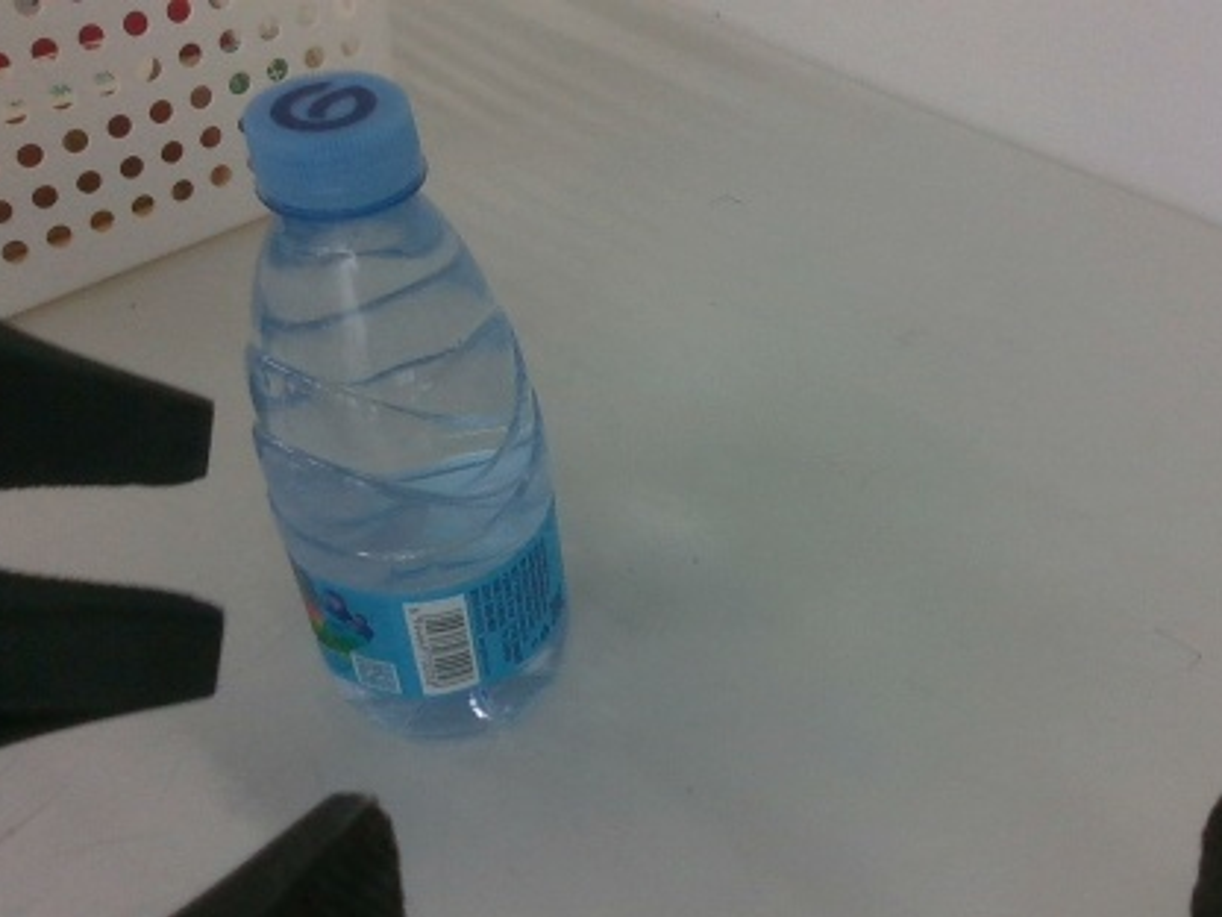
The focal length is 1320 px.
The bottle — how wide is it in reality?
A. 1.3 centimetres B. 5.9 centimetres C. 2.8 centimetres D. 0.6 centimetres
B
How distant is the label at (433, 645) from the bottle at (400, 445)?
A. 5.8 centimetres B. 9.4 centimetres C. 3.7 centimetres D. 15.0 centimetres
A
